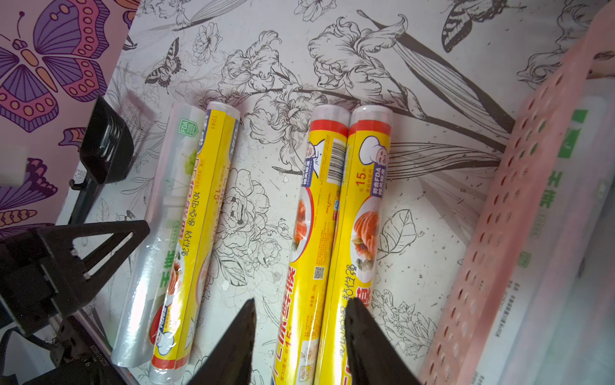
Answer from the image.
Break down the path from the hand to the pink basket @ <545, 113> into its three gripper-frame parts.
Right: 14.8 cm; up: 6.8 cm; forward: 7.6 cm.
